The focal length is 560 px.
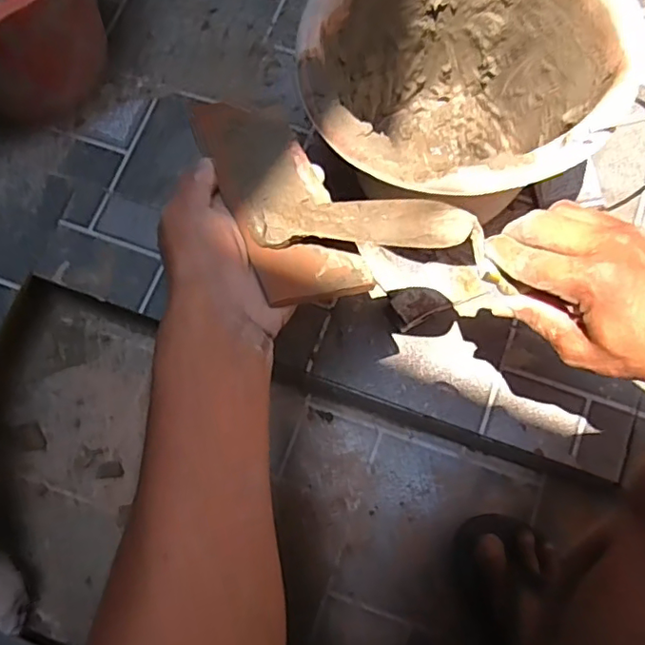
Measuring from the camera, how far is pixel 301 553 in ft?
2.073

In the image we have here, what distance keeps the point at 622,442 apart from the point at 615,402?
0.044 metres

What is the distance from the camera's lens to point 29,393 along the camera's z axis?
68.9 centimetres

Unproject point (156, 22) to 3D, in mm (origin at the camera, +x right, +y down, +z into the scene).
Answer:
(-215, -384, 767)

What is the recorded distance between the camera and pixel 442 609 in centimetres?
59.9

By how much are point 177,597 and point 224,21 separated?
28.48 inches

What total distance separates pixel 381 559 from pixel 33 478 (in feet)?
1.413

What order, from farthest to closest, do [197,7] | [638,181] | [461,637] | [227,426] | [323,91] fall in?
1. [197,7]
2. [638,181]
3. [461,637]
4. [323,91]
5. [227,426]

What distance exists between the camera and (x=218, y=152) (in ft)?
1.348

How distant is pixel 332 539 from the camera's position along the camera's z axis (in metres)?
0.637

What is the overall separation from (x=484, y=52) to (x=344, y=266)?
409mm

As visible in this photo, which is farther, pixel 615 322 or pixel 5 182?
pixel 5 182

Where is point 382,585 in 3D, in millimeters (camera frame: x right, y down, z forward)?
(71, 309, 620)

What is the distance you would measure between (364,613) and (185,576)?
417 millimetres

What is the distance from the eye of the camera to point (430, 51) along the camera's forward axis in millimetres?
641

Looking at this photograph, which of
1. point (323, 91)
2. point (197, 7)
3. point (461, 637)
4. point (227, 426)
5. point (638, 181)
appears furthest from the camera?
point (197, 7)

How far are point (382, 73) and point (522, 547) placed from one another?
544 mm

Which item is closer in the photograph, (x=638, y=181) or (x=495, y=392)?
(x=495, y=392)

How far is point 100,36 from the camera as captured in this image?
0.724 m

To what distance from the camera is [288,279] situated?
350 mm

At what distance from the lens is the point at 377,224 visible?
366 mm

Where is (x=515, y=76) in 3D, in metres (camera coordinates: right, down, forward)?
(0.212, -0.265, 0.637)

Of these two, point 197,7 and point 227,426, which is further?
point 197,7
